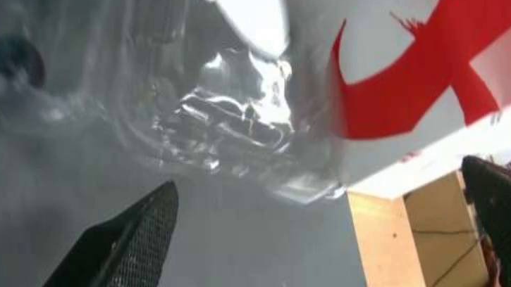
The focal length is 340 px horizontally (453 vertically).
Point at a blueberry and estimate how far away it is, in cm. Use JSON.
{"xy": [8, 56], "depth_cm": 12.1}
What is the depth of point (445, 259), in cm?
124.1
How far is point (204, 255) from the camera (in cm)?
17.5
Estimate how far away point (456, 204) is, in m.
1.249
